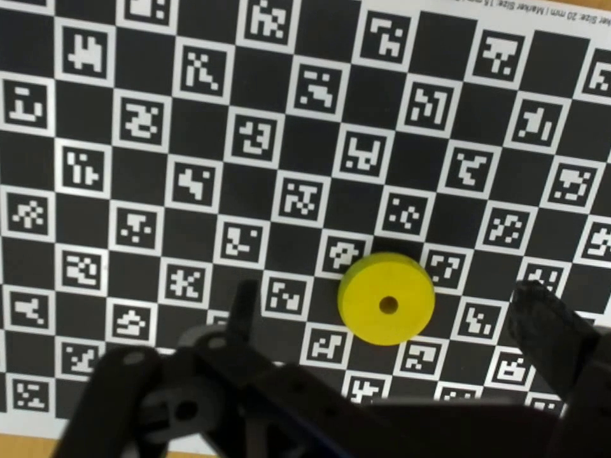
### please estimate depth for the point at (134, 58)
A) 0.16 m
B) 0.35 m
A

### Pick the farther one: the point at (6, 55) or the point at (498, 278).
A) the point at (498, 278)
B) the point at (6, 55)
A

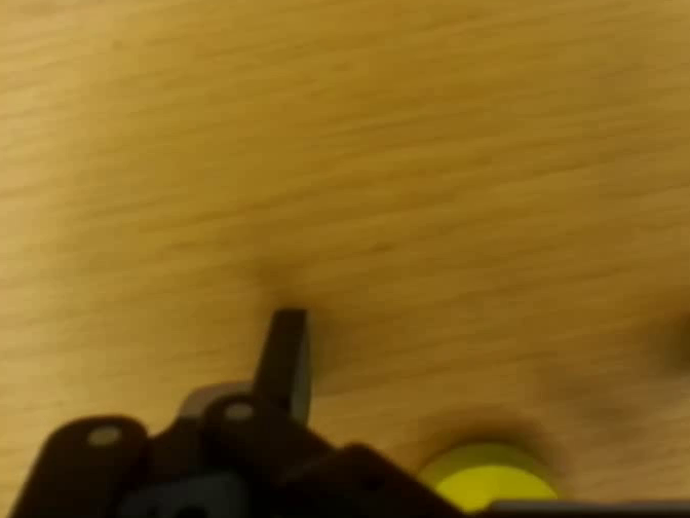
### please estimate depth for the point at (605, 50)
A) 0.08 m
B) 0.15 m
B

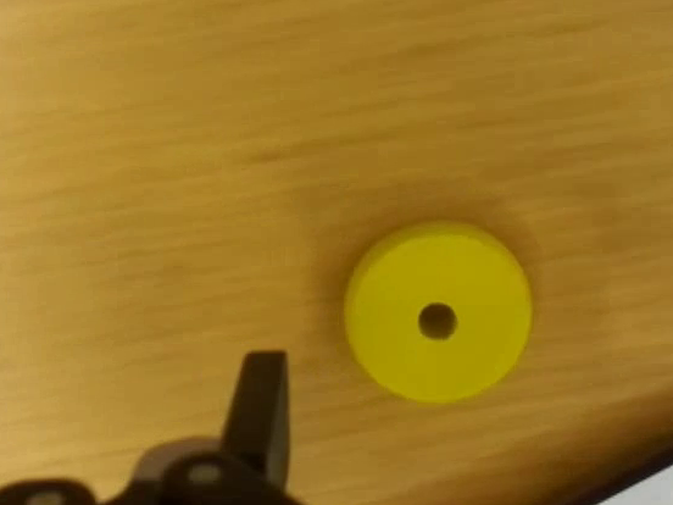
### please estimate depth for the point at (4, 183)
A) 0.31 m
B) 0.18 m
B

